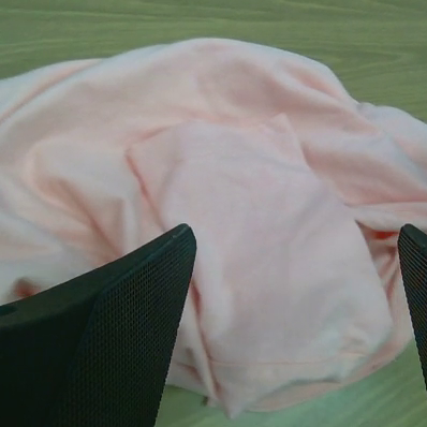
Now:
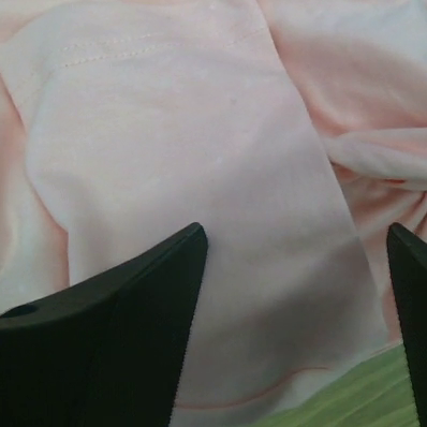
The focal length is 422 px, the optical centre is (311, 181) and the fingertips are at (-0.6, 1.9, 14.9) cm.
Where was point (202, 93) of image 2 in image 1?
[268, 180]
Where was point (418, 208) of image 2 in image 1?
[390, 266]
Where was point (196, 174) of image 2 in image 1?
[272, 226]
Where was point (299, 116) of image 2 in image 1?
[329, 194]
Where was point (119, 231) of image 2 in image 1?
[221, 263]
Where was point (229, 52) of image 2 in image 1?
[279, 157]
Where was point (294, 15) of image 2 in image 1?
[317, 139]
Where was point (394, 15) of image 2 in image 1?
[377, 143]
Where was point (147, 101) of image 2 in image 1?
[237, 182]
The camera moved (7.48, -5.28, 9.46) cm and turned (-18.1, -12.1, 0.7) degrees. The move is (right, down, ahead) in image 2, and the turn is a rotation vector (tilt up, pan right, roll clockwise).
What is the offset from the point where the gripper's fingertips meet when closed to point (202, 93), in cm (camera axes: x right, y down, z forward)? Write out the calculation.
In image 1: (268, 180)
Lens distortion: small
With the camera's turn undone = (268, 180) rotated by (18.1, 12.1, -0.7) degrees = (357, 41)
Disparity in x = 357 − 202 = 155 px
Pixels from centre = 357 − 311 = 46 px
Depth = (focal length × move right − pixels from centre × move ahead) / disparity = (422 × 7.48 − 46 × 9.46) / 155 = (3156.56 − 435.16) / 155 = 2721.4 / 155 = 17.6 cm
Right of the camera = (x − centre x) × depth / focal length = (202 − 311) × 17.6 / 422 = -4.5 cm
Down from the camera = (y − centre y) × depth / focal length = (93 − 181) × 17.6 / 422 = -3.7 cm
From the fingertips = (right, down, depth) − fingertips = (-4.5, -3.7, 17.6) − (-0.6, 1.9, 14.9) = (-3.9, -5.6, 2.7) cm
Would closing now pinch that exact spot? no
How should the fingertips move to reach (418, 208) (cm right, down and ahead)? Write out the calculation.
In image 1: (390, 266)
Lens distortion: small
With the camera's turn undone = (390, 266) rotated by (18.1, 12.1, -0.7) degrees = (487, 130)
Disparity in y = 130 − 208 = -78 px
Pixels from centre = 130 − 181 = -51 px
Depth = (focal length × move down − pixels from centre × move ahead) / disparity = (422 × (-5.28) − (-51) × 9.46) / (-78) = (-2228.16 − (-482.46)) / (-78) = -1745.7 / (-78) = 22.4 cm
Right of the camera = (x − centre x) × depth / focal length = (418 − 311) × 22.4 / 422 = 5.7 cm
Down from the camera = (y − centre y) × depth / focal length = (208 − 181) × 22.4 / 422 = 1.4 cm
From the fingertips = (right, down, depth) − fingertips = (5.7, 1.4, 22.4) − (-0.6, 1.9, 14.9) = (6.3, -0.5, 7.5) cm
Would closing now pinch that exact spot? no
